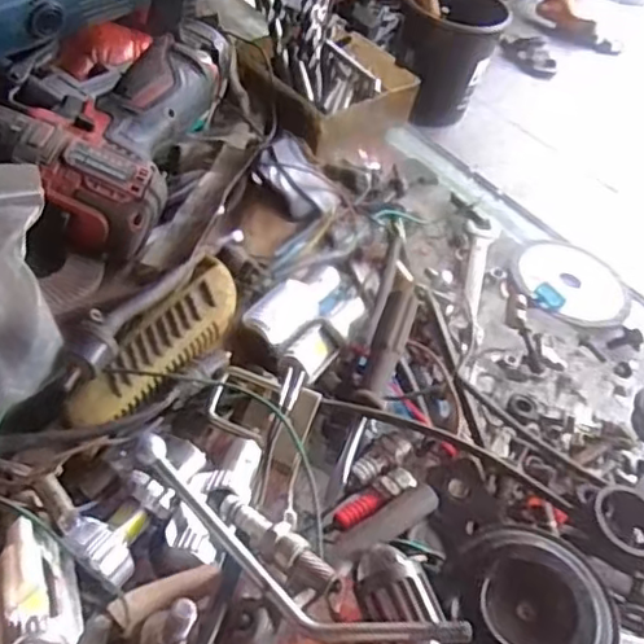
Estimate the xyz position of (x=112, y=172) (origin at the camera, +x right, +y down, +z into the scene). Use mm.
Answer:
(-110, -78, 375)

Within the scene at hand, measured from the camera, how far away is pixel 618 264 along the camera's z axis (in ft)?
6.86

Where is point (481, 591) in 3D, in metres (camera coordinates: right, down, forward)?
(0.063, 0.108, 0.325)

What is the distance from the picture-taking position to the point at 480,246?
51.2 cm

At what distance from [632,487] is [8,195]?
0.33 metres

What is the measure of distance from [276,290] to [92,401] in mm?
126

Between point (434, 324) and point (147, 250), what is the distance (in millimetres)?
173

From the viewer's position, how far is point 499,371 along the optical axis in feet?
1.47

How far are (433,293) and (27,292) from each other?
242mm

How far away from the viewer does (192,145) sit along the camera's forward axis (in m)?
0.49

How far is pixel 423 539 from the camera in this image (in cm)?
36.5

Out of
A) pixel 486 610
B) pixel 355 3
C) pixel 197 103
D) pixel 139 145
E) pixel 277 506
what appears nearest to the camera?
pixel 486 610

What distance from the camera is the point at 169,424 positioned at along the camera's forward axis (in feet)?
1.26

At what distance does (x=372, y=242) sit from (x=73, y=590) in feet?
0.91

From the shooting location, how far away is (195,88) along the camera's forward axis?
45.5cm

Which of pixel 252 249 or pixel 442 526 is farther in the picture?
pixel 252 249

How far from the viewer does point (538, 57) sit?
2698 mm

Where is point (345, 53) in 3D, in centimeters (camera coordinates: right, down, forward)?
(1.8, -21.3, 58.3)

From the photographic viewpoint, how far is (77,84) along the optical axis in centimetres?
48.0

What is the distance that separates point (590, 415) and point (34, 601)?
1.006 feet

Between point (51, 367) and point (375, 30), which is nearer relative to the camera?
point (51, 367)

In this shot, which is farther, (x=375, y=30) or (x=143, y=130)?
(x=375, y=30)

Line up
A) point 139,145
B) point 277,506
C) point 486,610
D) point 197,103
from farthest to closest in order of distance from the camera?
point 197,103 → point 139,145 → point 277,506 → point 486,610
